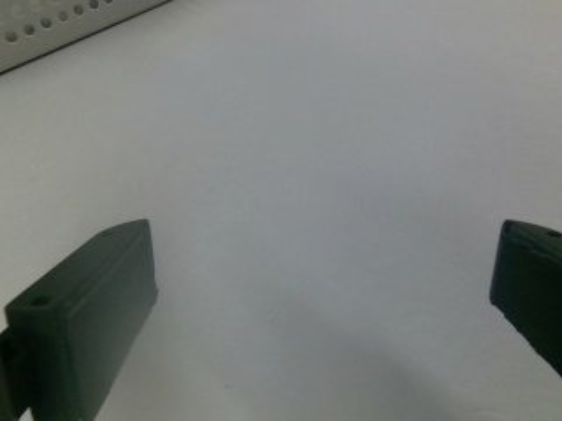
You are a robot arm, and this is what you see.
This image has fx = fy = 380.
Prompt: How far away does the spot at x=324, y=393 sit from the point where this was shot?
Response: 13.1 centimeters

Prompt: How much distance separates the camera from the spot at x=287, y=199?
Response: 19.3 centimeters

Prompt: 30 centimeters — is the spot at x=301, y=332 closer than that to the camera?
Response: yes

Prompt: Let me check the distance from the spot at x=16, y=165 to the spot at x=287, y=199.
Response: 17.2 centimeters

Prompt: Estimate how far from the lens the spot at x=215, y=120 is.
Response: 24.5 centimeters

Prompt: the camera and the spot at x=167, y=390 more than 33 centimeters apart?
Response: no

